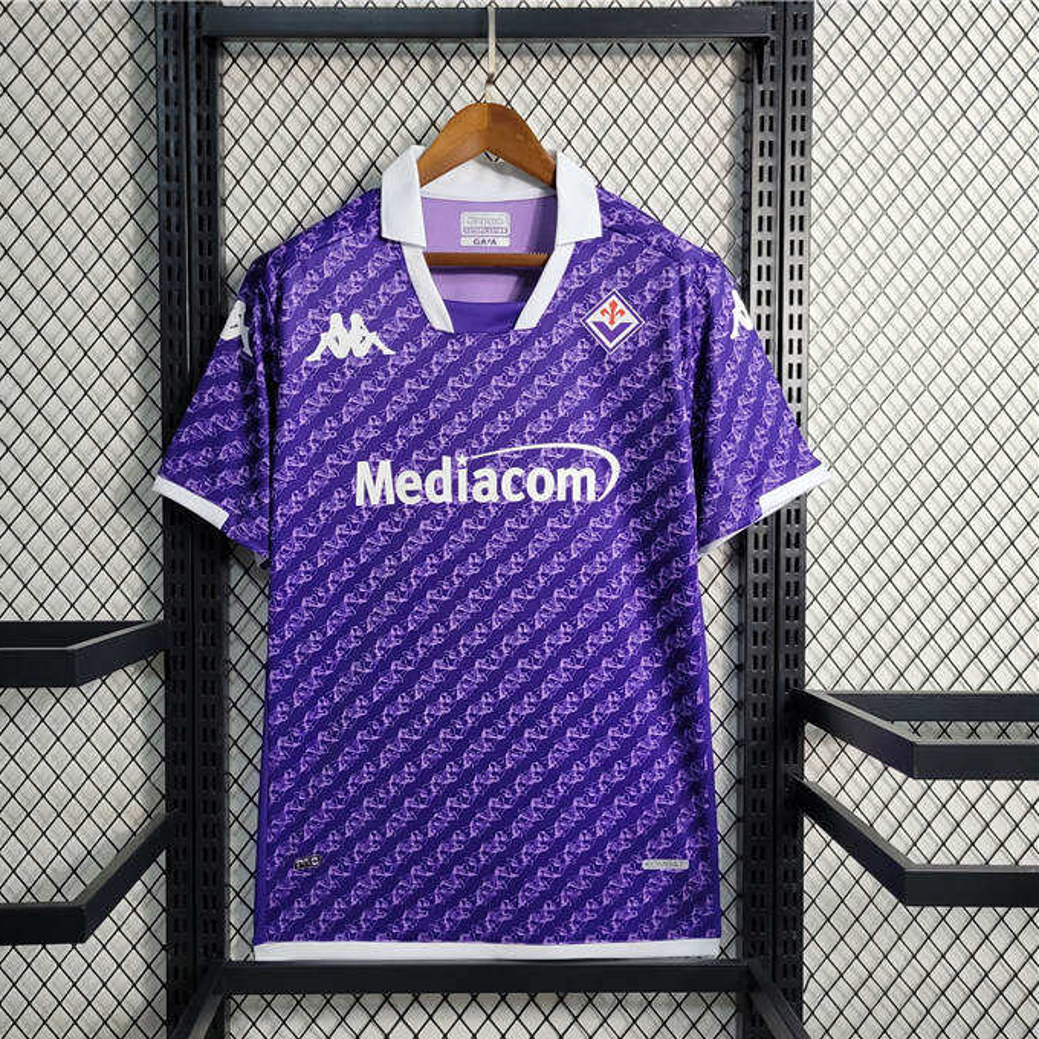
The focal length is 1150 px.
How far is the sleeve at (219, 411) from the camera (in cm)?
110.5
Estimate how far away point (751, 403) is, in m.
1.050
